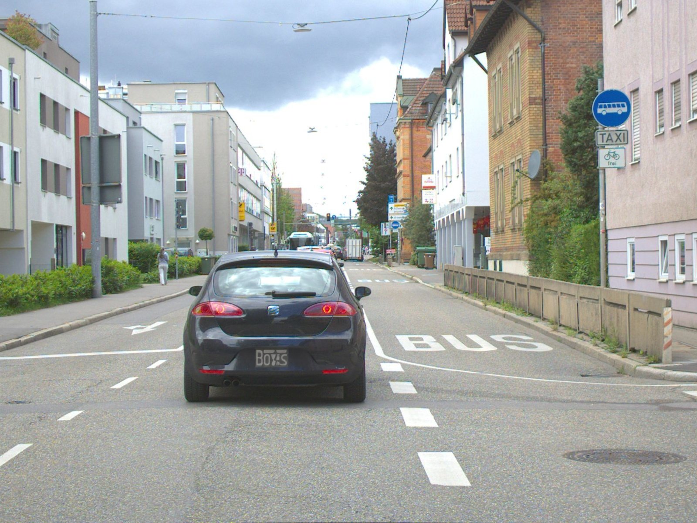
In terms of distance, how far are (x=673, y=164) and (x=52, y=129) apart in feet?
133

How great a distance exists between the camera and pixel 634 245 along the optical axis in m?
29.7

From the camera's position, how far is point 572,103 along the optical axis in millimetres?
43003

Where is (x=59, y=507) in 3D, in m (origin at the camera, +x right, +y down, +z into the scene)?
(-1.70, 1.43, 8.77)

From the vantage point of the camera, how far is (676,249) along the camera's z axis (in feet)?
86.2

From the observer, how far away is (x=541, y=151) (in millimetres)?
43200

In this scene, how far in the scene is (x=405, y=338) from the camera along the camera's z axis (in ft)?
83.6

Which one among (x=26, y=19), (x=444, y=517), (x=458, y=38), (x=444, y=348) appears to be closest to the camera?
(x=444, y=517)

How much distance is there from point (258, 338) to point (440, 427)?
185 cm

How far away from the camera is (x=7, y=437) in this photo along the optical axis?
11.9 m

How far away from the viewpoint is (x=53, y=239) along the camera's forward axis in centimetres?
6568

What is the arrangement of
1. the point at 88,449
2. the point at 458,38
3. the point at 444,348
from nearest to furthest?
the point at 88,449, the point at 444,348, the point at 458,38

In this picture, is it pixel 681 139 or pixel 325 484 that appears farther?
pixel 681 139

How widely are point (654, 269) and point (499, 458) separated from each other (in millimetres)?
17835

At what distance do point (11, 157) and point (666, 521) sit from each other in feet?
161

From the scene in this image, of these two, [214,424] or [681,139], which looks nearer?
[214,424]

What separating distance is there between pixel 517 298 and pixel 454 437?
2326cm

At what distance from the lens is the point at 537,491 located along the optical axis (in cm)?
930

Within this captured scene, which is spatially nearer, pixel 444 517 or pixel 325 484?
pixel 444 517

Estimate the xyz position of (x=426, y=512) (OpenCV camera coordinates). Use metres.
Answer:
(0.45, 1.44, 8.61)

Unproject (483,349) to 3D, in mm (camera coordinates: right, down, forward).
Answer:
(2050, 1322, 22664)

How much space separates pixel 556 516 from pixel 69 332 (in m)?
21.6

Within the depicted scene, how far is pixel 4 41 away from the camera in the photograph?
5407 centimetres
